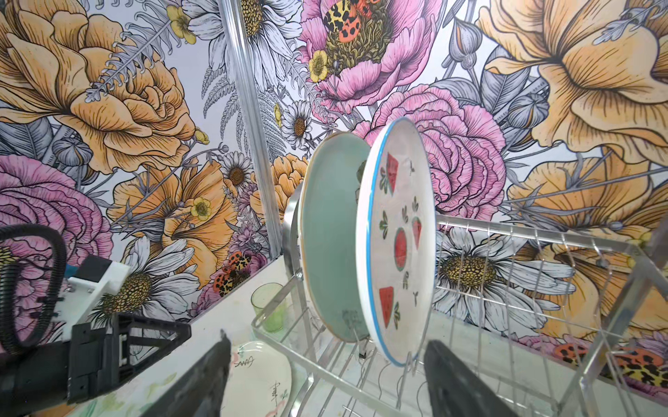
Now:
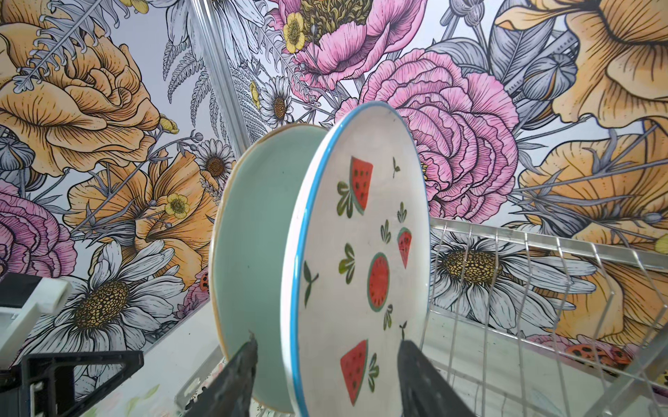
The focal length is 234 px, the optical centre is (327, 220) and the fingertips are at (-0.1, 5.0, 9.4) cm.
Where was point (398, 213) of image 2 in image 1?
[413, 204]
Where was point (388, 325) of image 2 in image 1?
[406, 287]
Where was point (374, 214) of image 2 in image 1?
[398, 198]
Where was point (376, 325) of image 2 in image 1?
[398, 281]
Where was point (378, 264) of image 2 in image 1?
[400, 236]
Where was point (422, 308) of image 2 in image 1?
[429, 286]
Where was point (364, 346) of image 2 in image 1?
[391, 291]
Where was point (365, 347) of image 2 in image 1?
[392, 292]
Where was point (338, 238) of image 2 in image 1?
[379, 204]
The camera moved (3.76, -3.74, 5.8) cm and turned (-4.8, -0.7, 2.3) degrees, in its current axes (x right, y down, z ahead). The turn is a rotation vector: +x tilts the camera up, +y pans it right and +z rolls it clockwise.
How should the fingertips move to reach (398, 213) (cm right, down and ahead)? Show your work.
In image 1: (413, 204)
Lens distortion: small
Corrected for the turn = (413, 204) rotated by (4.8, 0.7, -2.3) degrees = (416, 180)
Disparity in y = 180 - 213 = -33 px
Pixels from centre = 180 - 220 = -40 px
Depth = (focal length · move down - pixels from centre · move ahead) / disparity = (234 · (-3.74) - (-40) · 5.8) / (-33) = (-875.16 - (-232)) / (-33) = -643.16 / (-33) = 19.5 cm
Right of the camera = (x - centre x) · depth / focal length = (398 - 327) · 19.5 / 234 = 5.9 cm
Down from the camera = (y - centre y) · depth / focal length = (213 - 220) · 19.5 / 234 = -0.6 cm
From the fingertips = (right, down, depth) - fingertips = (5.9, -0.6, 19.5) - (-0.1, 5.0, 9.4) = (6.0, -5.6, 10.1) cm
Between the fingers? no
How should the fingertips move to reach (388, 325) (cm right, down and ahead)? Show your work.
In image 1: (406, 287)
Lens distortion: small
Corrected for the turn = (406, 287) rotated by (4.8, 0.7, -2.3) degrees = (410, 263)
Disparity in y = 263 - 325 = -62 px
Pixels from centre = 263 - 220 = 43 px
Depth = (focal length · move down - pixels from centre · move ahead) / disparity = (234 · (-3.74) - 43 · 5.8) / (-62) = (-875.16 - 249.4) / (-62) = -1124.56 / (-62) = 18.1 cm
Right of the camera ≈ 4.7 cm
Down from the camera ≈ 7.6 cm
From the fingertips = (right, down, depth) - fingertips = (4.7, 7.6, 18.1) - (-0.1, 5.0, 9.4) = (4.8, 2.6, 8.7) cm
Between the fingers? no
